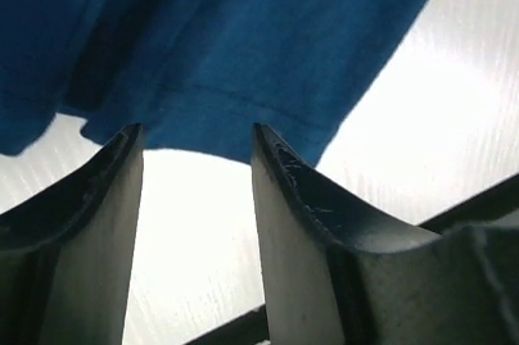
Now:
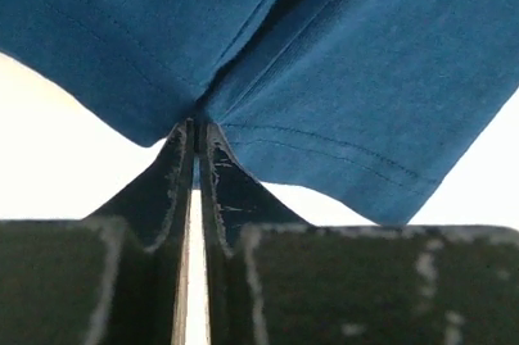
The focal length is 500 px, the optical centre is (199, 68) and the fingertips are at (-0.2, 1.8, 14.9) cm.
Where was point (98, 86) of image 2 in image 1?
out of view
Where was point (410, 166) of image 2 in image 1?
[322, 123]
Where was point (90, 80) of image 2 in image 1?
out of view
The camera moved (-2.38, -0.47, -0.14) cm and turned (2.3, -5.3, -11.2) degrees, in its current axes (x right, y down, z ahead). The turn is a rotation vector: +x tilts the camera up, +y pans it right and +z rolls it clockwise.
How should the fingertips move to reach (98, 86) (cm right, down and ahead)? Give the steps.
Same point in image 1: out of view, so can't triangulate
Estimated depth ≈ 14.2 cm
Right of the camera = (x - centre x) × depth / focal length = (98 - 199) × 14.2 / 500 = -2.9 cm
Down from the camera = (y - centre y) × depth / focal length = (86 - 68) × 14.2 / 500 = 0.5 cm
Offset = (right, down, depth) - fingertips = (-2.9, 0.5, 14.2) - (-0.2, 1.8, 14.9) = (-2.7, -1.3, -0.7) cm
If I closed now, would that point be between the fingertips? maybe
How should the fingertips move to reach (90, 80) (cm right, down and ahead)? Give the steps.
Same point in image 1: out of view, so can't triangulate
Estimated depth ≈ 14.1 cm
Right of the camera = (x - centre x) × depth / focal length = (90 - 199) × 14.1 / 500 = -3.1 cm
Down from the camera = (y - centre y) × depth / focal length = (80 - 68) × 14.1 / 500 = 0.3 cm
Offset = (right, down, depth) - fingertips = (-3.1, 0.3, 14.1) - (-0.2, 1.8, 14.9) = (-2.9, -1.5, -0.8) cm
If I closed now, would that point be between the fingertips? maybe
